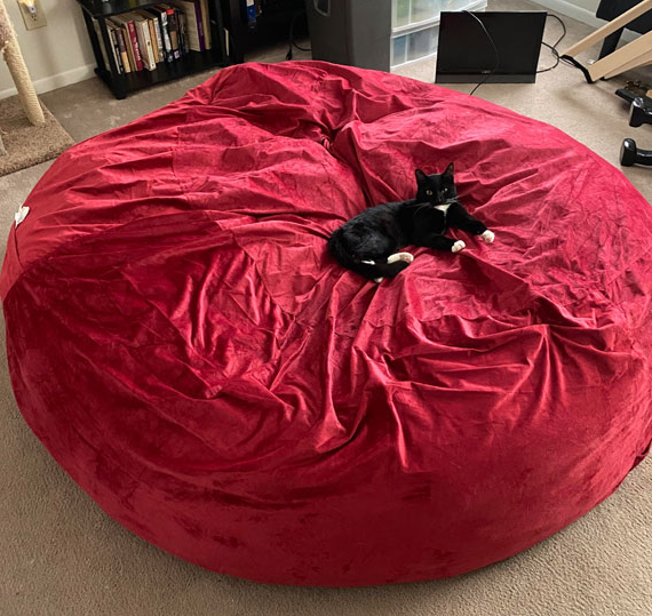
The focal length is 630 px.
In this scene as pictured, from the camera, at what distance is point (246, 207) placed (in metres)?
1.58

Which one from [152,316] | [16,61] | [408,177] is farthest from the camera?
[16,61]

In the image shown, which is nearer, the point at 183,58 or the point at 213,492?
the point at 213,492

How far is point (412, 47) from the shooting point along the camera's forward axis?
288 centimetres

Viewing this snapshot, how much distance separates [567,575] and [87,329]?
43.5 inches

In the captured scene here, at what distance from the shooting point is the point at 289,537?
3.68ft

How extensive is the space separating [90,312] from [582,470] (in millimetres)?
1055

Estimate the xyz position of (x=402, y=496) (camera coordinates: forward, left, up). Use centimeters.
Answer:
(110, -13, -33)

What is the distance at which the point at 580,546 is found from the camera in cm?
130

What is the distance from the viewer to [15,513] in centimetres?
139

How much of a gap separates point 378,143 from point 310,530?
3.51 ft

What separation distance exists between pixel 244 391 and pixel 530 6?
9.81 feet

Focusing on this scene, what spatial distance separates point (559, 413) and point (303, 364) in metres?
0.50

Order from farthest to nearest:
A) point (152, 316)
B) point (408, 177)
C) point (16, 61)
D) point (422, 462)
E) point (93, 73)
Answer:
point (93, 73) > point (16, 61) > point (408, 177) > point (152, 316) > point (422, 462)

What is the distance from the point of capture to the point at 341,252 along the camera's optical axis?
1488mm

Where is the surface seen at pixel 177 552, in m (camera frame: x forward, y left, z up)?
(1.24, 0.29, -0.48)

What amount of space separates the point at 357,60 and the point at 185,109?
102 cm

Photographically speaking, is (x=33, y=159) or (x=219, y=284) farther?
(x=33, y=159)

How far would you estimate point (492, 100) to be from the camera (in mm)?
2631

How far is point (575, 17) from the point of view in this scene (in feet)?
10.4

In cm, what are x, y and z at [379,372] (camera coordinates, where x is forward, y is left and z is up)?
(123, -10, -12)

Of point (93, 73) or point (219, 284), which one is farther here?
point (93, 73)

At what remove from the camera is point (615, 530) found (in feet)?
4.35
